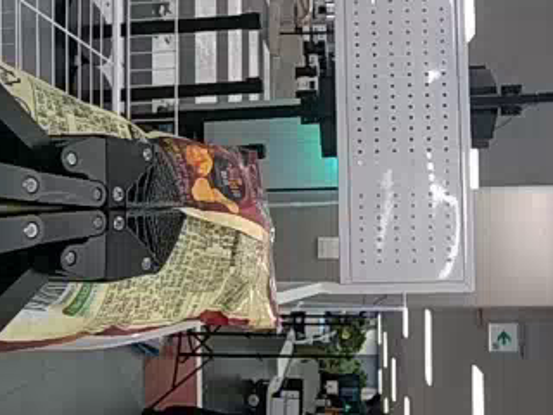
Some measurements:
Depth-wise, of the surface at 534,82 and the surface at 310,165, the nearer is the surface at 310,165.
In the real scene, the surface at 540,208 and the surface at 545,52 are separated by four feet, point to point.
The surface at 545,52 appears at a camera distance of eight feet.
